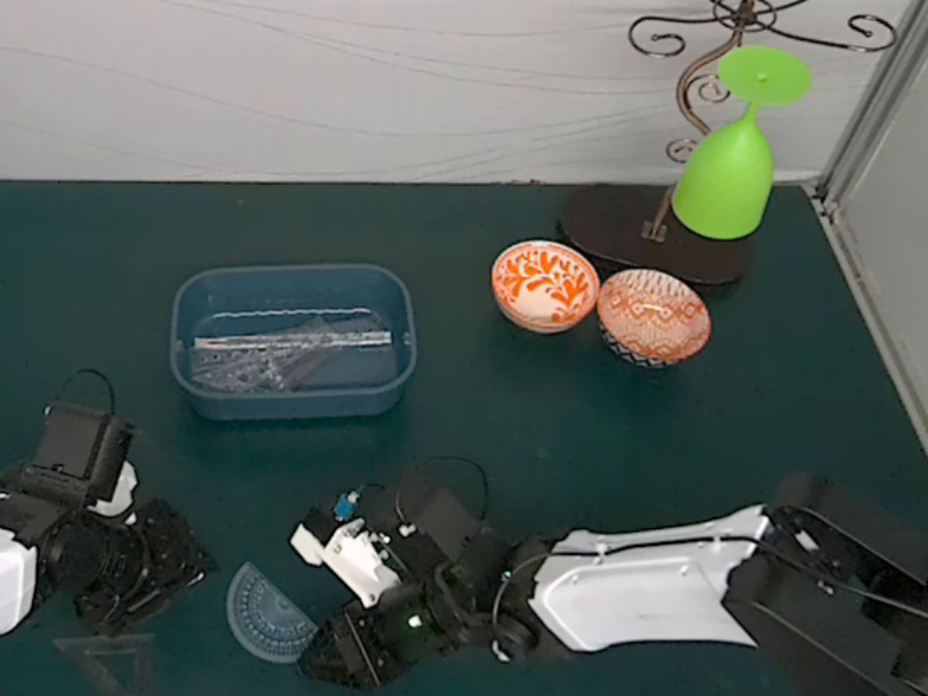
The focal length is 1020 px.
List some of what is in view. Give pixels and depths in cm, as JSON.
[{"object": "clear stencil template ruler", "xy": [268, 363], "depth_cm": 106.4}, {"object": "blue plastic storage box", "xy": [249, 341], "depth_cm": 107.8}, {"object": "long thin clear ruler", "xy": [277, 341], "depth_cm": 107.6}, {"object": "small clear triangle ruler", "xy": [129, 677], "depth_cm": 86.8}, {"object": "green plastic goblet", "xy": [725, 185], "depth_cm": 93.4}, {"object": "black metal cup stand", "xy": [634, 231], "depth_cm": 117.3}]
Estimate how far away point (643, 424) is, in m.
1.037
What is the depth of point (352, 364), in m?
1.075
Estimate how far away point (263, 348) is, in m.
1.066
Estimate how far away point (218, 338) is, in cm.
108.9
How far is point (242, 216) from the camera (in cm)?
122.0
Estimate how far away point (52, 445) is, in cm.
70.9
